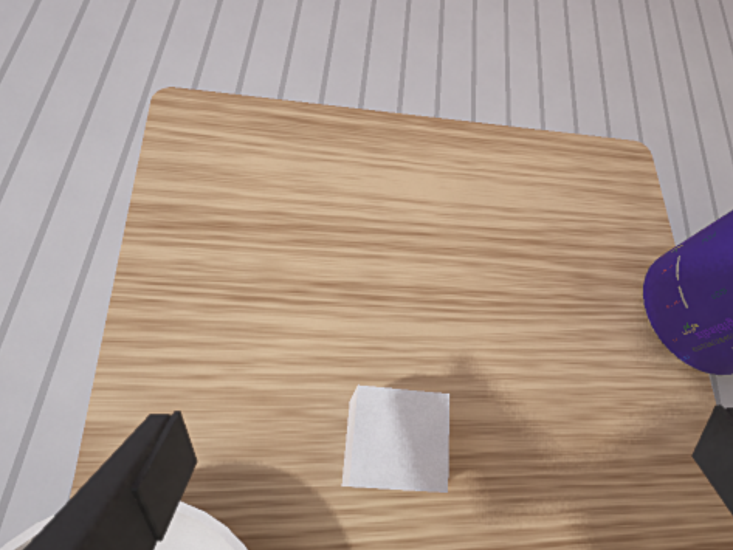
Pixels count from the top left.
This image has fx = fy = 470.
<question>Pick the farther one: the block at pixel (397,440) or pixel (536,326).</question>
<answer>Looking at the block at pixel (397,440) and pixel (536,326), the one further back is pixel (536,326).</answer>
<question>quick q: pixel (349,400) under 11 inches from the cam?</question>
<answer>Yes</answer>
<question>Tell me if pixel (538,171) is farther away than pixel (42,369).</question>
<answer>Yes</answer>
<question>From the camera's point of view, is pixel (251,135) more than 4 inches away?</question>
<answer>Yes</answer>
<question>Does pixel (199,107) sit beyond the 8 inches mark from the camera?</question>
<answer>Yes</answer>
<question>What depth does the camera see pixel (389,338) at?</question>
<answer>The distance from the camera to pixel (389,338) is 8.8 inches.</answer>
<question>Now find how far pixel (536,326) is from the block at pixel (397,440).</question>
<answer>Going straight from the block at pixel (397,440) to pixel (536,326) covers 4.2 inches.</answer>
